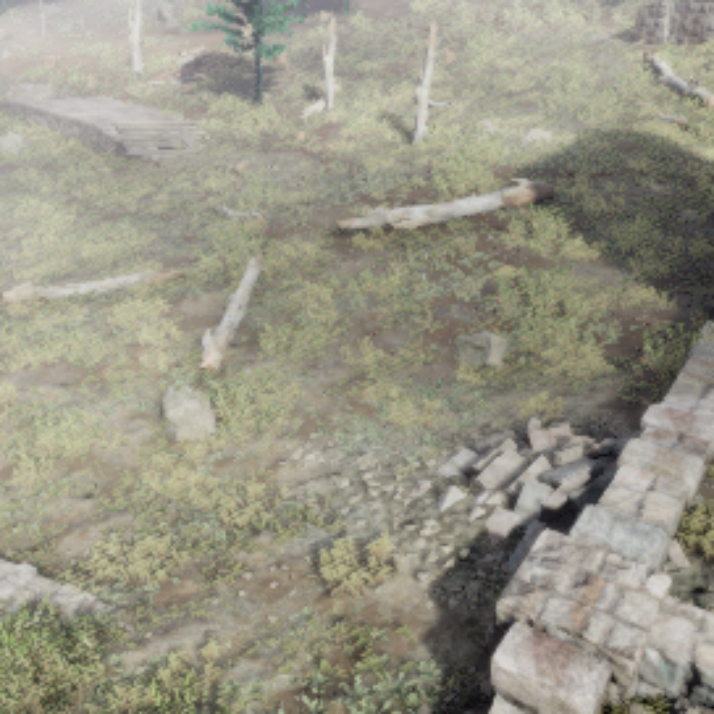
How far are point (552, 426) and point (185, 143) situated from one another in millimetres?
22853

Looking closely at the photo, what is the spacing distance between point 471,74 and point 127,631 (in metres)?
30.2

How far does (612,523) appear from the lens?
8.83 metres

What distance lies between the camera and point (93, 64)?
46.5 m

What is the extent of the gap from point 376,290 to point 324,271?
5.56ft

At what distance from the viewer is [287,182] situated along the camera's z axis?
26.3m

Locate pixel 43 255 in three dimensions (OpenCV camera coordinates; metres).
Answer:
(-8.28, -2.65, 21.88)

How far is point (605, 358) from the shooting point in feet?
48.7

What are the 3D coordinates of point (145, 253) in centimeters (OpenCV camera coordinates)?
(-538, -262, 2113)

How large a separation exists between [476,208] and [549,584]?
13648mm

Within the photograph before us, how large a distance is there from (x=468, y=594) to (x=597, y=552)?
5.46 ft

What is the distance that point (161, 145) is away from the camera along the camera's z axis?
31.2 meters

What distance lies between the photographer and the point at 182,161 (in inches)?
1182

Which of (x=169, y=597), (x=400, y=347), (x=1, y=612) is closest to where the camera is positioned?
(x=1, y=612)

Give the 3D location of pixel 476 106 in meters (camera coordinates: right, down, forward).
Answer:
(4.35, -9.24, 31.25)

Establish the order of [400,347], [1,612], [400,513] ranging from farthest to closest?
[400,347], [400,513], [1,612]

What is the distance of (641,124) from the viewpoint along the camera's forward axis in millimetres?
26191

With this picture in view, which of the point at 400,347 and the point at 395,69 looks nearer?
the point at 400,347

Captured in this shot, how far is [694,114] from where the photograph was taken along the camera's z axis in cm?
2688

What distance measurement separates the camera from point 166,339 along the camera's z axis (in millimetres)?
15982

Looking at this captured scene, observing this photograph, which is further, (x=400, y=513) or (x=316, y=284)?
(x=316, y=284)

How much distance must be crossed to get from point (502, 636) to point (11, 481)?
8489 mm

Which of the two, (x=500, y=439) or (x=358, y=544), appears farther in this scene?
(x=500, y=439)
